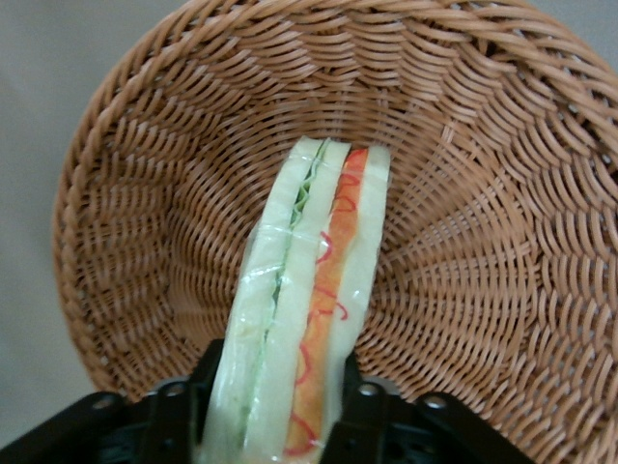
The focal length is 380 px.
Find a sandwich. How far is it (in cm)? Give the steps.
Location: (300, 319)
Edge pixels: (237, 292), (364, 322)
Size in the image = sqrt((364 - 237)**2 + (322 - 292)**2) = 130 px
Real size ~ 4.8 cm
Depth = focal length * real size / size in the image = 380 * 4.8 / 130 = 14.0 cm
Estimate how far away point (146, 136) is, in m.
0.189
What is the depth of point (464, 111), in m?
0.172
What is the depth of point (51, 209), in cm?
25.9
